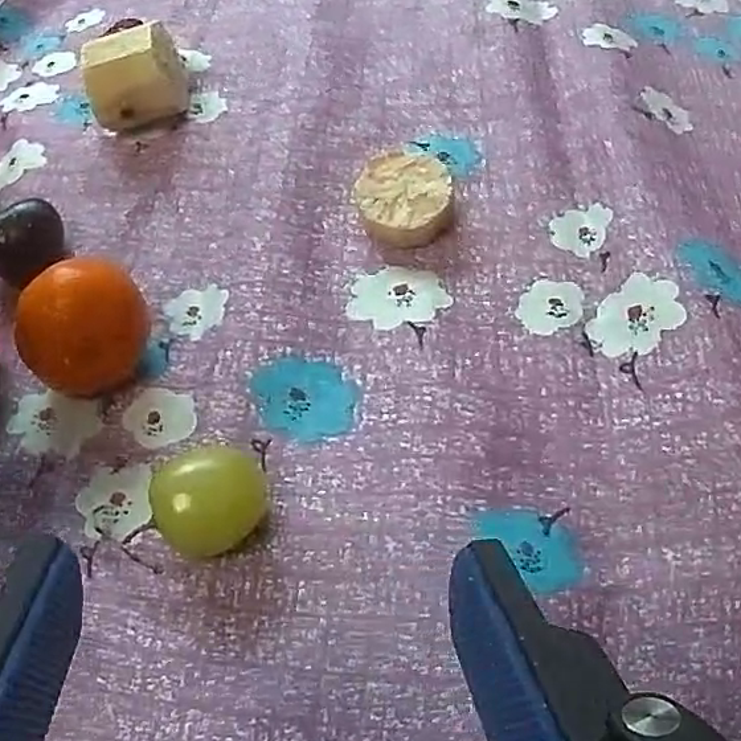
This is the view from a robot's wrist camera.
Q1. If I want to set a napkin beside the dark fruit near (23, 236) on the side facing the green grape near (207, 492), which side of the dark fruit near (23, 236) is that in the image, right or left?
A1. right

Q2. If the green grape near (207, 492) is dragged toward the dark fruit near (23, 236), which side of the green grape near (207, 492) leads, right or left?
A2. left

